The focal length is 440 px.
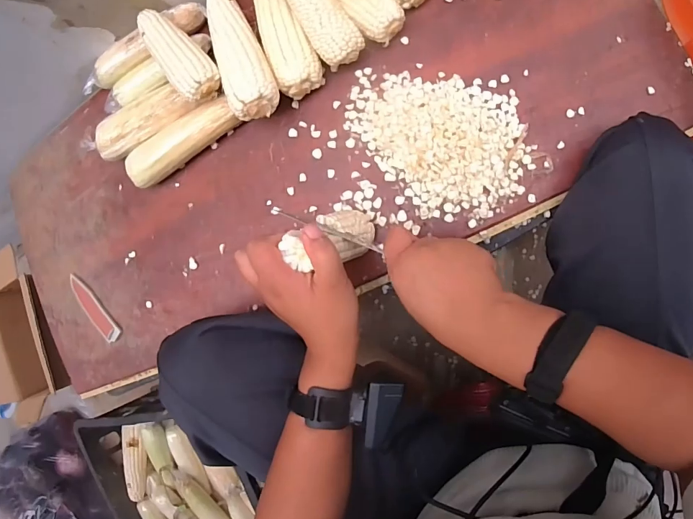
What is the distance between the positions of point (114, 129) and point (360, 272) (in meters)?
0.34

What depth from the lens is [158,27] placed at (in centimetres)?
41.3

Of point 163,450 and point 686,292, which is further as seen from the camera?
point 163,450

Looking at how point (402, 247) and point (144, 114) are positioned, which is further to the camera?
point (144, 114)

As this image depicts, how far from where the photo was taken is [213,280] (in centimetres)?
51.2

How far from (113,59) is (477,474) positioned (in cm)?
65.2

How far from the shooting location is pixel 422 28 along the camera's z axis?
1.408 ft

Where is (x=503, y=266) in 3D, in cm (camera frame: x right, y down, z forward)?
(25.8, 1.4, 69.8)

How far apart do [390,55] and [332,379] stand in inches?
13.28

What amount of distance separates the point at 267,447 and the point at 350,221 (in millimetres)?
232

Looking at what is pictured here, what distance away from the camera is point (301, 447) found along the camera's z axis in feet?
1.17

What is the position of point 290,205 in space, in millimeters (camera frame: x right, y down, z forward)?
(-63, -59, 483)

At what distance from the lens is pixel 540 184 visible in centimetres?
42.3

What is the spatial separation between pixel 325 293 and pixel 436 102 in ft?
0.76

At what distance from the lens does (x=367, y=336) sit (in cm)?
76.4

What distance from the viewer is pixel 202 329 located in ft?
1.33

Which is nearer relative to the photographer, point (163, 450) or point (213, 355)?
point (213, 355)

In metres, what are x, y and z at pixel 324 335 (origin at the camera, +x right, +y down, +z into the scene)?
(-0.018, 0.063, 0.360)

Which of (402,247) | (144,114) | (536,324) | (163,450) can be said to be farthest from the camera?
(163,450)

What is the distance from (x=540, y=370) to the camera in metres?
0.28

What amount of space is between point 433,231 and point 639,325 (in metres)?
0.23

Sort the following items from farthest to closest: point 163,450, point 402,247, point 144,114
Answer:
1. point 163,450
2. point 144,114
3. point 402,247

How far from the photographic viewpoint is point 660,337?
312mm
